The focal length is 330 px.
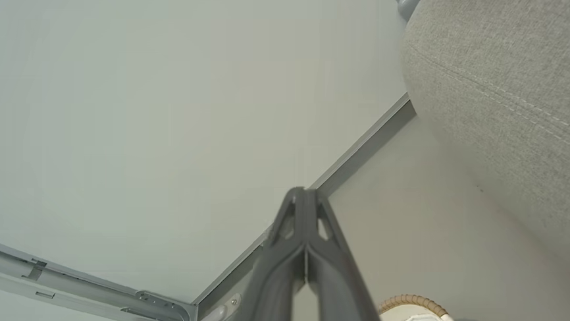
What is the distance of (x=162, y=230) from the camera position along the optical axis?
0.803m

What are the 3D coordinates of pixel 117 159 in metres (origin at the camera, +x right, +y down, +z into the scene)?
(-0.353, -0.002, 0.699)

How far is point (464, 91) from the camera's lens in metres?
0.268

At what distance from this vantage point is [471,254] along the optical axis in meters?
0.457

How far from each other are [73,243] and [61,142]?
0.273 m

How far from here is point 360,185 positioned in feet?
2.423

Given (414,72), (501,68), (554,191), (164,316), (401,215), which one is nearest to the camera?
(554,191)

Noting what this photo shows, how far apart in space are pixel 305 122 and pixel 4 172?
24.73 inches

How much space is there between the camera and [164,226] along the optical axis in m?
0.798

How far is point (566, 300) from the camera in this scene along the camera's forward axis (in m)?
0.337

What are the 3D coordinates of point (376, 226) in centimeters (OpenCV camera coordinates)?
(18.2, 13.1, 63.5)

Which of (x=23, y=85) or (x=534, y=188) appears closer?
(x=534, y=188)

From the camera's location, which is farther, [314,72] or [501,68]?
[314,72]

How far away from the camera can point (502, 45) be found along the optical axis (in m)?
0.231

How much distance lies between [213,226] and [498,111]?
0.708 m

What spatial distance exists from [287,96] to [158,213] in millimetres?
412

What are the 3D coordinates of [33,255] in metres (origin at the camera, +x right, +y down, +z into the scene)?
(-0.610, 0.229, 0.773)

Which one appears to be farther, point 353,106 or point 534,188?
point 353,106

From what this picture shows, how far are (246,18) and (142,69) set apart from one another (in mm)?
212

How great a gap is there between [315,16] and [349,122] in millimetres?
225

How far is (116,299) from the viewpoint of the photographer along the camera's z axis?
853mm

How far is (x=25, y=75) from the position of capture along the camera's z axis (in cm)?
59.3

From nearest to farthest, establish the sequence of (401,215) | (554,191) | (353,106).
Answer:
(554,191) → (401,215) → (353,106)
